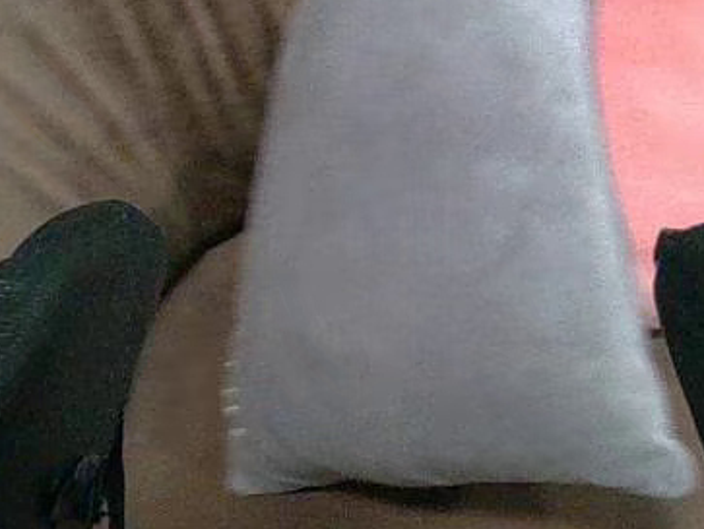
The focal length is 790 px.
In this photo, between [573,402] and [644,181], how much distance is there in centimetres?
19.7

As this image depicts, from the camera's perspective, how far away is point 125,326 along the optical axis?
88 millimetres

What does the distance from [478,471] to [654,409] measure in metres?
0.089

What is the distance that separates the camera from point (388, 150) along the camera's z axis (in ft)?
1.401

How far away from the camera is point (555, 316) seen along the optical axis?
375mm

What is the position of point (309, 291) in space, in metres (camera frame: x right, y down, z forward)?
(-0.023, 0.014, 0.432)

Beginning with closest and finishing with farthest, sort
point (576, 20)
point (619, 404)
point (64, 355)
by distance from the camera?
point (64, 355) < point (619, 404) < point (576, 20)

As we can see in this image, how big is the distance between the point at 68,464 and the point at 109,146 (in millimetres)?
543

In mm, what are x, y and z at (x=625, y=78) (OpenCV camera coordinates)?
(178, -121, 507)

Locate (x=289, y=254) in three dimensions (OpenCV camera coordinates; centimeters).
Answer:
(-3.5, -0.6, 45.0)

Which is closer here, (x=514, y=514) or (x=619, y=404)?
(x=619, y=404)

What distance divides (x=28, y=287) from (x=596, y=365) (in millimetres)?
330

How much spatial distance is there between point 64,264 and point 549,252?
13.02 inches

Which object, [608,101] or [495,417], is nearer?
[495,417]

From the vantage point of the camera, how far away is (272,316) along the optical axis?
17.66 inches

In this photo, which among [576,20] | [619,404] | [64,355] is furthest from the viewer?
[576,20]

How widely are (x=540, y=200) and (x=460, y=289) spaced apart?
6.0 centimetres

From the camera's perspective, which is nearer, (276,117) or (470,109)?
(470,109)

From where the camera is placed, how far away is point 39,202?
52.3 centimetres

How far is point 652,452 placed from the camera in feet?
1.178

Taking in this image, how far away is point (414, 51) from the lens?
0.440 meters

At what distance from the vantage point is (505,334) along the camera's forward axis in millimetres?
378

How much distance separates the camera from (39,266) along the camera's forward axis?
77 mm
